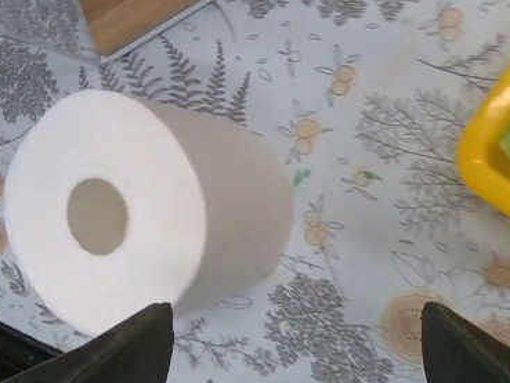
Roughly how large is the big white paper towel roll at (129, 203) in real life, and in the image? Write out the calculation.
Actual span ≈ 14.3 cm
Endpoints: (9, 232), (280, 167)
Span in the image = sqrt((280 - 9)^2 + (232 - 167)^2) = 279 px
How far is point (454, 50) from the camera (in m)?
0.28
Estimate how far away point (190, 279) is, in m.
0.23
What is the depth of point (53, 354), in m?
0.39
